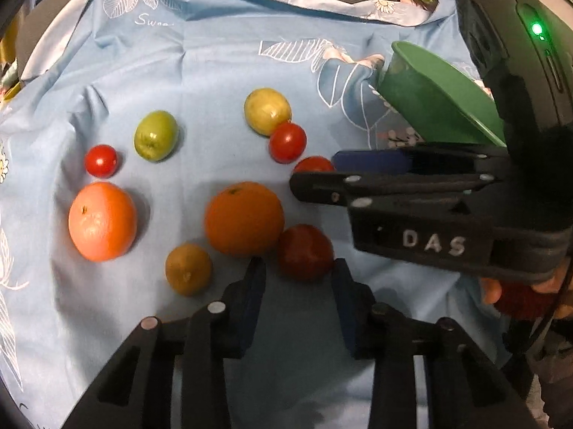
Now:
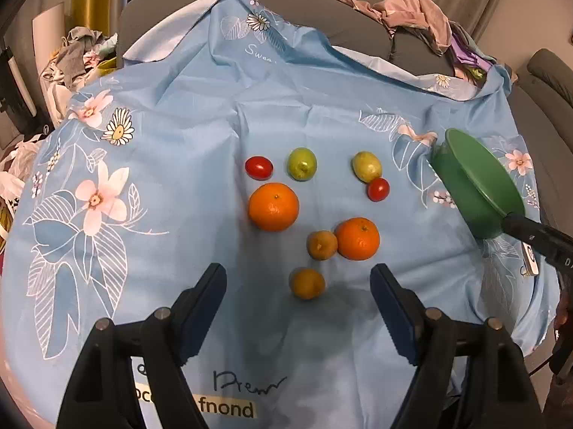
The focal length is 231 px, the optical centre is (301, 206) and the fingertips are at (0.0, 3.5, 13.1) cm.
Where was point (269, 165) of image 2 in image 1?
[111, 154]
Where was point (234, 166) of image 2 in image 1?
[60, 175]
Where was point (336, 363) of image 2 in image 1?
out of view
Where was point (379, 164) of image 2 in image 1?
[284, 101]
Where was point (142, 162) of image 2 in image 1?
[9, 198]
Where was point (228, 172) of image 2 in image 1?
[52, 186]
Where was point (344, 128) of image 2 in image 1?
[238, 68]
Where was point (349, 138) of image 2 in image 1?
[247, 81]
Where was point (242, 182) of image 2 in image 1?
[75, 192]
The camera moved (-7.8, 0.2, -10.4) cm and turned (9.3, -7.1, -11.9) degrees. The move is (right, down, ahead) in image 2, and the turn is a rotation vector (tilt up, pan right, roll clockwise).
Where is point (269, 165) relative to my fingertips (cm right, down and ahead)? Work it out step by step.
Same point in image 1: (111, 154)
Lens distortion: too large to triangulate
Depth by eye ≈ 24.5 cm
Right of the camera ≈ -3.5 cm
Down from the camera ≈ -4.5 cm
Offset = (right, down, depth) - fingertips = (-3.5, -4.5, 24.5) - (0.0, 3.5, 13.1) = (-3.5, -8.0, 11.4) cm
Between the fingers? no
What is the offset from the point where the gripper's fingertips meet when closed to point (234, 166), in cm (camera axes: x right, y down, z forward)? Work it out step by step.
Same point in image 1: (60, 175)
Lens distortion: too large to triangulate
Depth by eye ≈ 21.4 cm
Right of the camera ≈ -6.5 cm
Down from the camera ≈ -3.9 cm
Offset = (right, down, depth) - fingertips = (-6.5, -3.9, 21.4) - (0.0, 3.5, 13.1) = (-6.5, -7.4, 8.3) cm
Between the fingers? no
